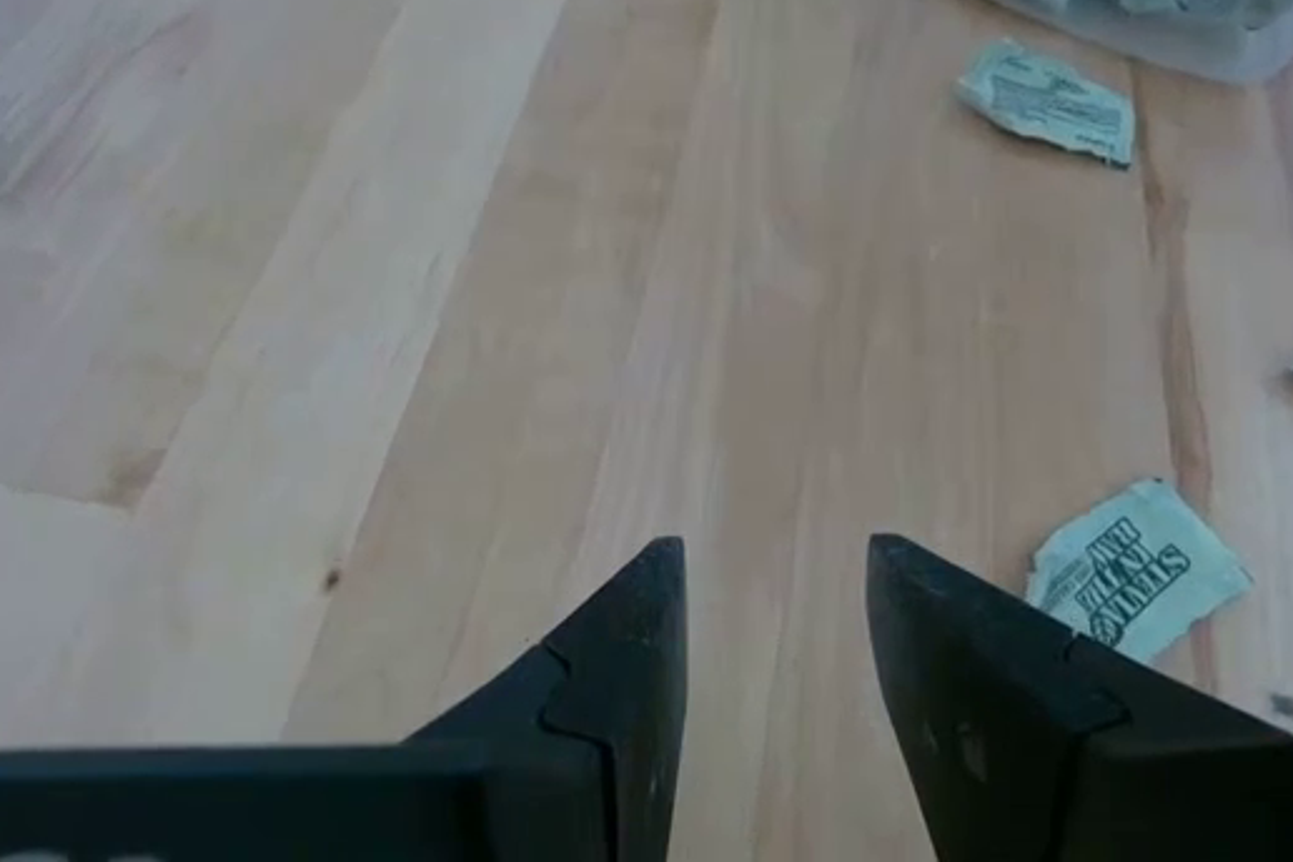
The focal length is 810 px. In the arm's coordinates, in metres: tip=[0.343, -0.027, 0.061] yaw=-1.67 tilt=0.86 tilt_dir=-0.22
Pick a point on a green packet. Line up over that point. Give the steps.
Green packet: pixel (1021, 86)
Where the gripper would land: (699, 664)
Error right in the image ≈ 0.098 m
Error up in the image ≈ 0.175 m
Image right, in the arm's axes = (cos(yaw), sin(yaw)) = (cos(-1.67), sin(-1.67)) = (-0.099, -0.995)
Image up, in the arm's axes = (-sin(yaw), cos(yaw)) = (0.995, -0.099)
Move = error right × image right + error up × image up = 0.098 × (-0.099, -0.995) + 0.175 × (0.995, -0.099) = (0.164, -0.115) m
Target = tip + move = (0.343, -0.027) + (0.164, -0.115) = (0.507, -0.142) m
Length of the move = √(0.164² + (-0.115)²) = 0.200 m
Lined up to begin with (within 0.02 m)? 0.200 ≥ 0.02, so no
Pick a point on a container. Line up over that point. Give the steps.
Container: pixel (1216, 18)
Where the gripper would land: (699, 664)
Error right in the image ≈ 0.168 m
Error up in the image ≈ 0.208 m
Image right, in the arm's axes = (cos(yaw), sin(yaw)) = (cos(-1.67), sin(-1.67)) = (-0.099, -0.995)
Image up, in the arm's axes = (-sin(yaw), cos(yaw)) = (0.995, -0.099)
Move = error right × image right + error up × image up = 0.168 × (-0.099, -0.995) + 0.208 × (0.995, -0.099) = (0.190, -0.188) m
Target = tip + move = (0.343, -0.027) + (0.190, -0.188) = (0.533, -0.215) m
Length of the move = √(0.190² + (-0.188)²) = 0.267 m
Lined up to begin with (within 0.02 m)? 0.267 ≥ 0.02, so no
